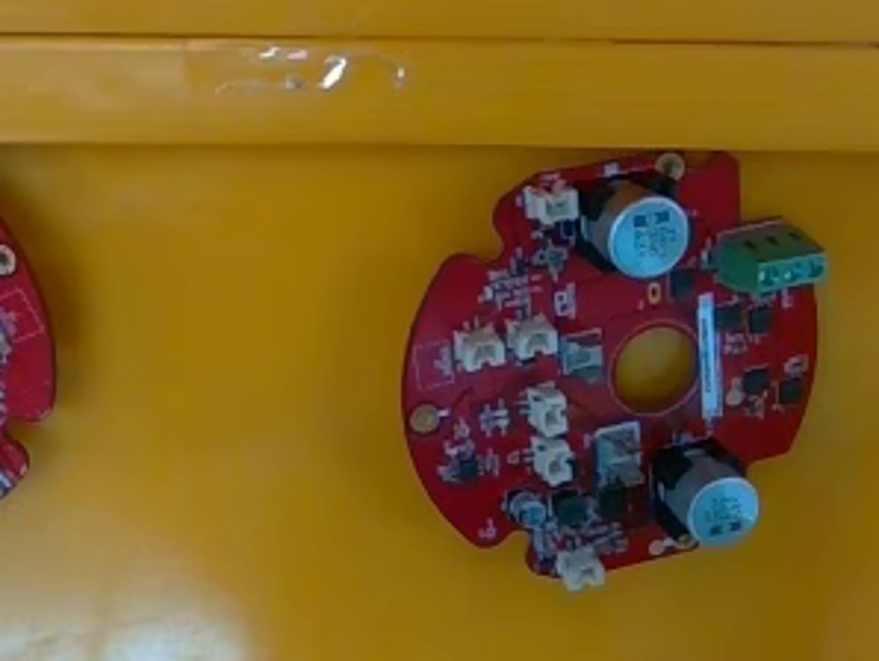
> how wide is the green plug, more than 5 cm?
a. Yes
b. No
b. No
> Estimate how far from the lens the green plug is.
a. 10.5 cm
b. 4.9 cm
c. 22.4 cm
c. 22.4 cm
